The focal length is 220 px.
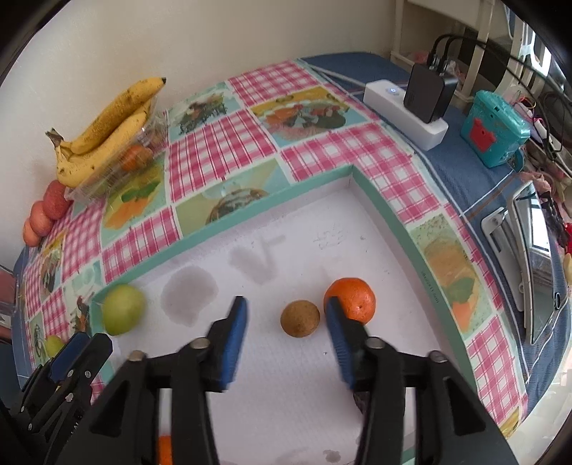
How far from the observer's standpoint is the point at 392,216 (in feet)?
0.479

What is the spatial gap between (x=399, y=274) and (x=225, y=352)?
13.9cm

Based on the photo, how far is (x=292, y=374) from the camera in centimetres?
13.9

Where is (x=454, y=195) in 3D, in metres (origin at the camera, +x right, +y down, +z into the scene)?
(0.174, -0.052, 0.172)

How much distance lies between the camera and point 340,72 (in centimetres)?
27.0

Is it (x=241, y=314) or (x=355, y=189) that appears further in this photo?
(x=355, y=189)

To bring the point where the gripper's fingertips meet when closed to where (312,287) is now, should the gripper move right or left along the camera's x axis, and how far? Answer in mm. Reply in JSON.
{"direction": "right", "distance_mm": 19}

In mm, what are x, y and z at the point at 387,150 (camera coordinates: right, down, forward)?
(105, -99, 193)

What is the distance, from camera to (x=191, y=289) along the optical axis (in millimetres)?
172

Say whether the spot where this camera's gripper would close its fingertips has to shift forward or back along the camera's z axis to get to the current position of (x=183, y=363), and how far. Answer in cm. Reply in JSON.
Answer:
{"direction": "back", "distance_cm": 6.5}

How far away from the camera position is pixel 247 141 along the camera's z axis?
21.8 cm

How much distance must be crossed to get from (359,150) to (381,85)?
12.6 centimetres

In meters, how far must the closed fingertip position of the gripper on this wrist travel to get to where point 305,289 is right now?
0.035

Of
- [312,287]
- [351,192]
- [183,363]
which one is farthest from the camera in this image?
[351,192]

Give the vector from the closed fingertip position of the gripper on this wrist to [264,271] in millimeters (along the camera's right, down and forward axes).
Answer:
(-18, -17, 40)

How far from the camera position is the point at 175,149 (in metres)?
0.244

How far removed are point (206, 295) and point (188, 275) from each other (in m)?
0.026

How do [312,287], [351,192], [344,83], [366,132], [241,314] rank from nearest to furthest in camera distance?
[241,314], [312,287], [351,192], [366,132], [344,83]

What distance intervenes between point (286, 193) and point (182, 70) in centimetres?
32.2

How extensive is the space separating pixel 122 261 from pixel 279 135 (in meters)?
0.219

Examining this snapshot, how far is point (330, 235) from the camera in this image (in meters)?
0.173

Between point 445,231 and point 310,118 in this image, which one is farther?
point 310,118

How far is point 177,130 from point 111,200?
0.458 ft

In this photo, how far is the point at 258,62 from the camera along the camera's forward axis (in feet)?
0.952

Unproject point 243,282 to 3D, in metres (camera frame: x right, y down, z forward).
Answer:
(-0.032, 0.029, 0.168)

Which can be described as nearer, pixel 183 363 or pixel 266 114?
pixel 183 363

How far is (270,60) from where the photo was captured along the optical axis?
0.964 ft
